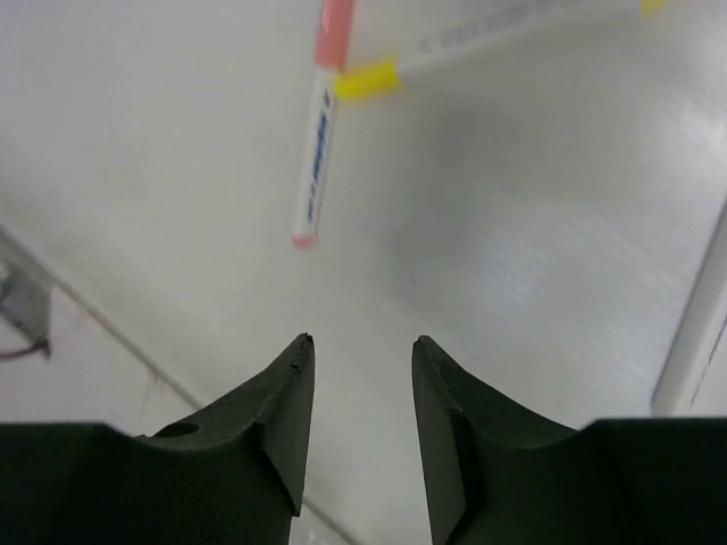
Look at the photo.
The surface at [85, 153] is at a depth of 30 cm.
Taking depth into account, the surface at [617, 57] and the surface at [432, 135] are 7 cm apart.
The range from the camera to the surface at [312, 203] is 24 cm.
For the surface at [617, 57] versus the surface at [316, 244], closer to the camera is the surface at [617, 57].
